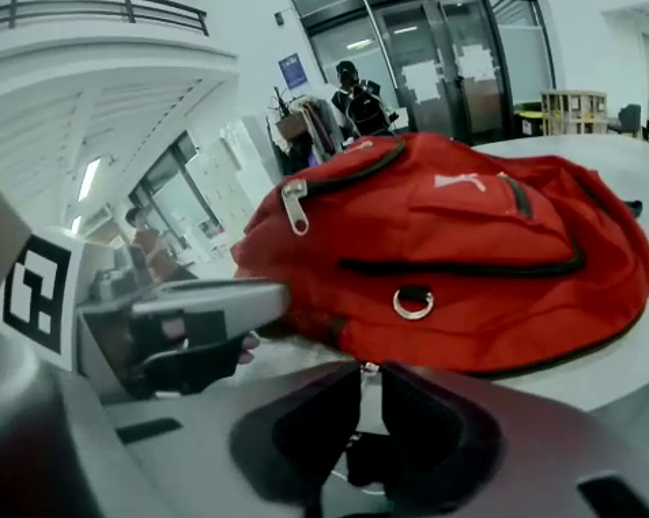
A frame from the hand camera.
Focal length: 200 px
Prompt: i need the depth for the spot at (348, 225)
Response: Looks like 15.5 cm.

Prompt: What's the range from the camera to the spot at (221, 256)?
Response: 409.5 cm.

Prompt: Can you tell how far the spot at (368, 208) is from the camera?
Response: 15.4 cm or so.

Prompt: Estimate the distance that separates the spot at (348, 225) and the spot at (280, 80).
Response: About 327.1 cm.

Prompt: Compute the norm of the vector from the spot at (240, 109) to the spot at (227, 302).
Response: Close to 356.5 cm.

